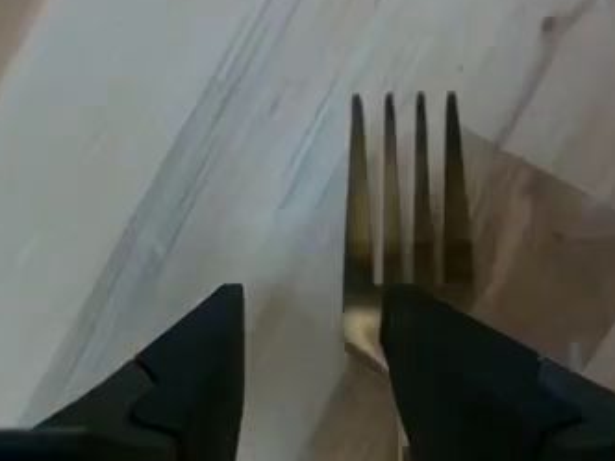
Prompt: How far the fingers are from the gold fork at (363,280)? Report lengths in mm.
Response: 11 millimetres.

